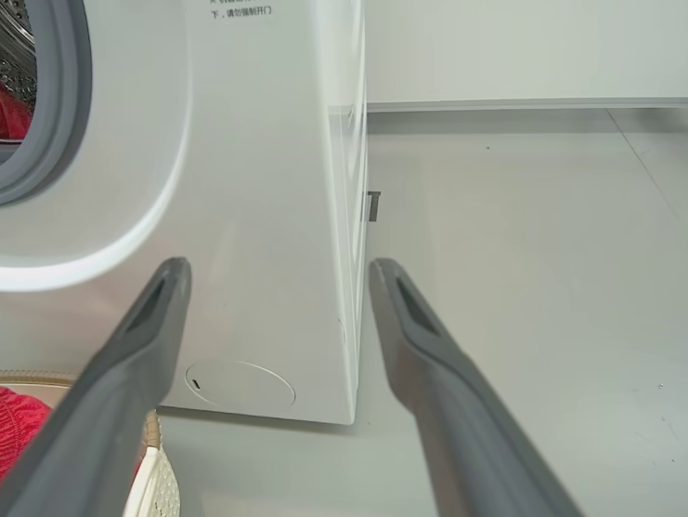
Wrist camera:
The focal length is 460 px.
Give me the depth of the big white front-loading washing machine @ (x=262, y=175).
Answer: 27 centimeters.
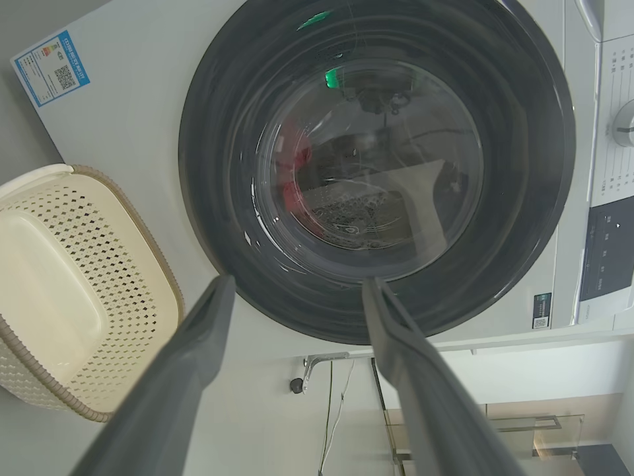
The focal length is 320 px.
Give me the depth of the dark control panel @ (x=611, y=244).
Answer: 43 centimeters.
